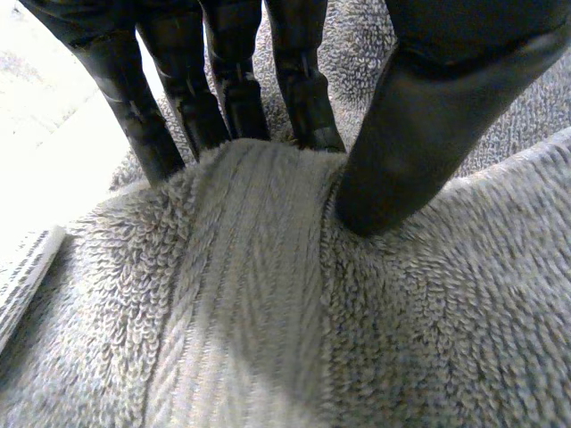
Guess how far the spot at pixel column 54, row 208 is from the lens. 0.414 m
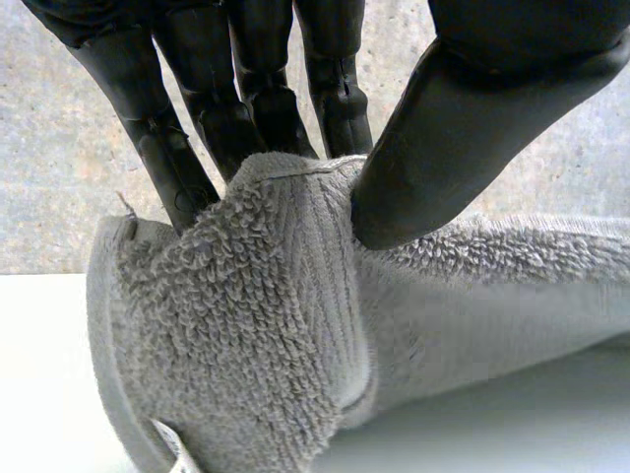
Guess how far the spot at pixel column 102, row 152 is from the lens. 0.528 m
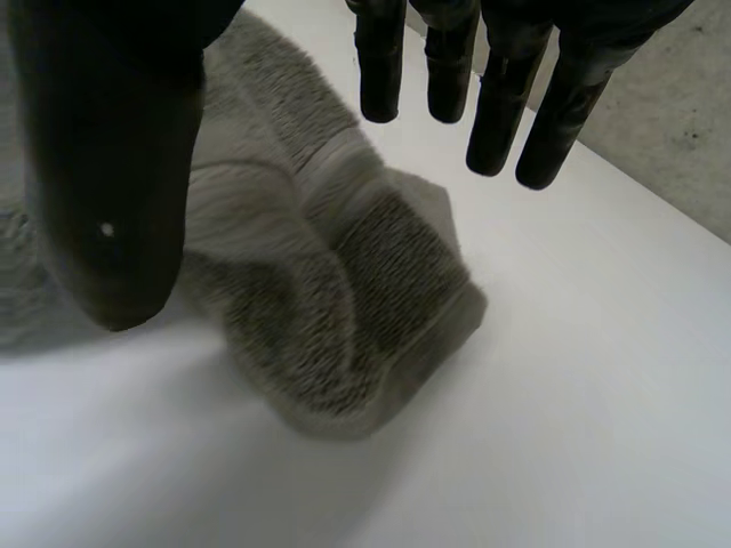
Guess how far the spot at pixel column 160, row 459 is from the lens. 0.256 m
